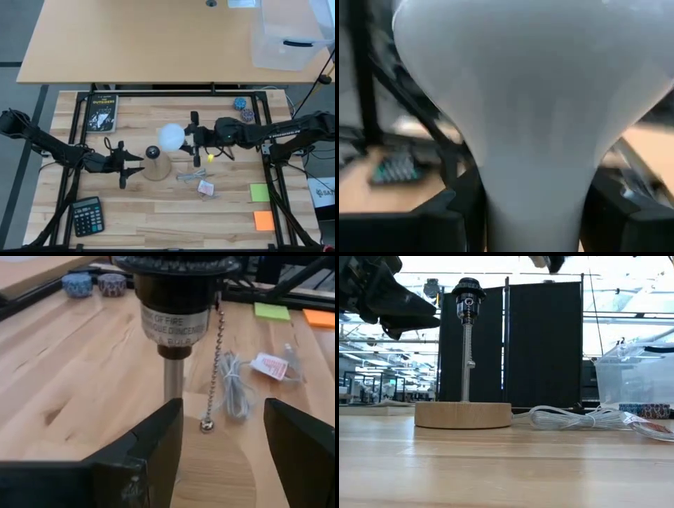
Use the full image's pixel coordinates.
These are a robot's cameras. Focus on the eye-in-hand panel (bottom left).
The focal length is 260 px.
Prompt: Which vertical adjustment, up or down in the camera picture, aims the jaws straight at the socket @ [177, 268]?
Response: up

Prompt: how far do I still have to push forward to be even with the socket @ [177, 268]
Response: approximately 1.6 cm

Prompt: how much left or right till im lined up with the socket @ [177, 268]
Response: left: 2.0 cm

